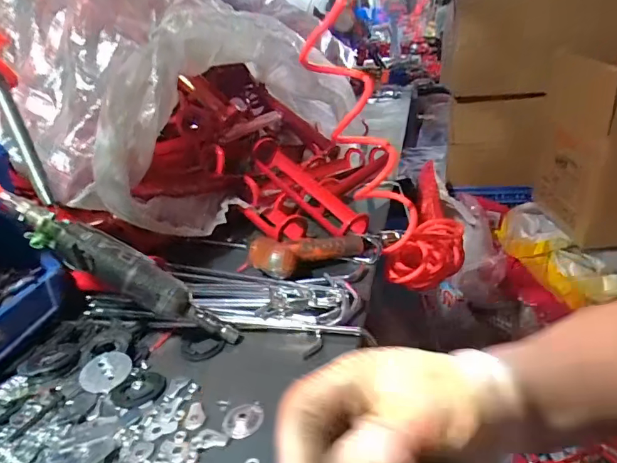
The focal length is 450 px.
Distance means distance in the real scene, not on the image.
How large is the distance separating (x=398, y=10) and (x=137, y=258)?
8.411 ft

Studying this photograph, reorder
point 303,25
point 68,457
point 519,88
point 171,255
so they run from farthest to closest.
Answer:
point 303,25 > point 519,88 > point 171,255 > point 68,457

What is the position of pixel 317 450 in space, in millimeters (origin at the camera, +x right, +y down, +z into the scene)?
(4, 88, 179)

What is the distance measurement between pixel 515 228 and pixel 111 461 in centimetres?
96.3

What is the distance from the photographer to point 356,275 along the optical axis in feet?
1.792

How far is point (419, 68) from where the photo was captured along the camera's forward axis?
201.6 centimetres

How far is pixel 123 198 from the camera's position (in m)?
0.550

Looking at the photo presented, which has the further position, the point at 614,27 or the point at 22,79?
the point at 614,27

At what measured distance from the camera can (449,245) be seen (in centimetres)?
66.6

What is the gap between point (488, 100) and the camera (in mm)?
1015

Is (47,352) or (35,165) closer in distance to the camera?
(35,165)

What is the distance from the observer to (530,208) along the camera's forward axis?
1.054 metres

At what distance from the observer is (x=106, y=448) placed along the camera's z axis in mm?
366

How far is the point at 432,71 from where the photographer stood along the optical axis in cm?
194.3

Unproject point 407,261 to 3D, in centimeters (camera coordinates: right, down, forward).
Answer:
(14.7, 4.5, 65.0)

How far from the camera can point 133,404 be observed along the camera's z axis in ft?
1.353

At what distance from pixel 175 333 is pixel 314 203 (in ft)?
1.072

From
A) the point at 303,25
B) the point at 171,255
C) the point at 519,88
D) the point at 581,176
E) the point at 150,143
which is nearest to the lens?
the point at 150,143

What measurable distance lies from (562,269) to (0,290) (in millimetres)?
938

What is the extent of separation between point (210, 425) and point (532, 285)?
28.82 inches

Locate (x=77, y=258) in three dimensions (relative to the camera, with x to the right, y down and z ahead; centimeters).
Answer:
(-22.2, 2.6, 43.6)

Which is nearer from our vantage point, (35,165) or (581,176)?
(35,165)

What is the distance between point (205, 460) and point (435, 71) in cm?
193.8
